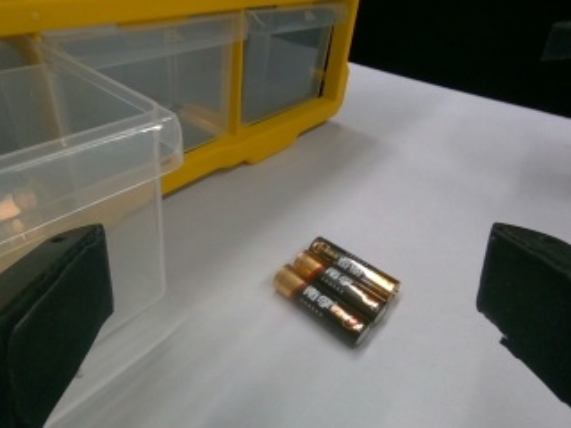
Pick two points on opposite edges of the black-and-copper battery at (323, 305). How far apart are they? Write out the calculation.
Actual size ≈ 5.1 cm
Edge pixels: (278, 271), (365, 337)
Size in the image = √((365 − 278)² + (337 − 271)²) = 109 px
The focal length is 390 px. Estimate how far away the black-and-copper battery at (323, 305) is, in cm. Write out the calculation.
Distance from the camera = focal length × actual size ÷ size in the image = 390 × 5.1 ÷ 109 = 18.2 cm
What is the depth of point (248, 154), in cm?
28.5
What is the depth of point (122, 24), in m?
0.18
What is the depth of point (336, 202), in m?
0.26
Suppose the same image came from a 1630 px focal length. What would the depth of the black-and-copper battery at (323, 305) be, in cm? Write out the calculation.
Distance from the camera = focal length × actual size ÷ size in the image = 1630 × 5.1 ÷ 109 = 76.3 cm
